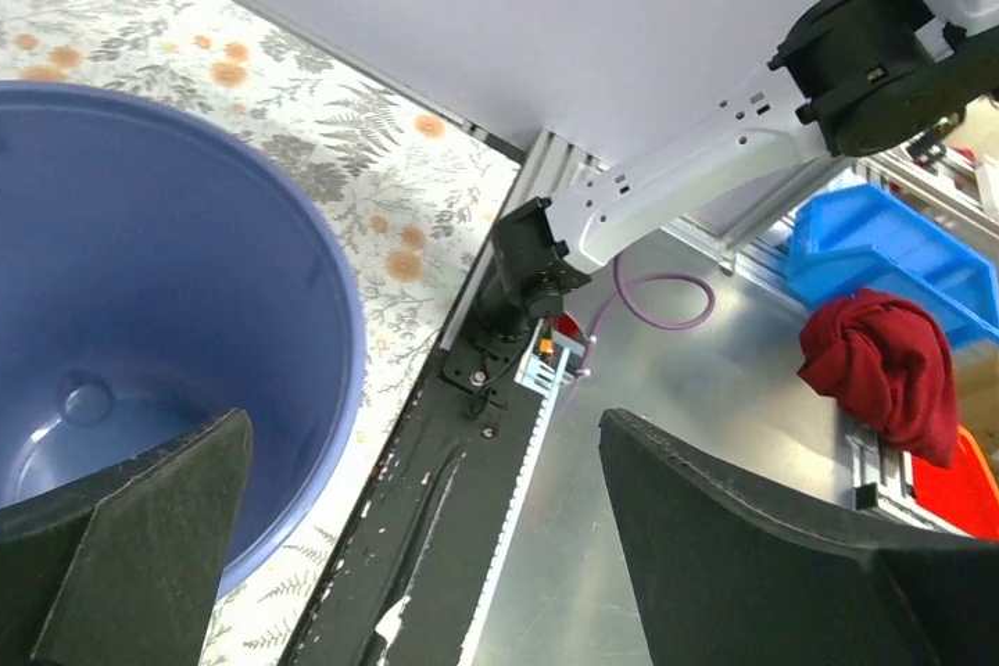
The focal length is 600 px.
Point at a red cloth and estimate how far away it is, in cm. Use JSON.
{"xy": [873, 340], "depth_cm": 68.0}
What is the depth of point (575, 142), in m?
0.799
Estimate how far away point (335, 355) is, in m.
0.275
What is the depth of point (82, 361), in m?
0.435
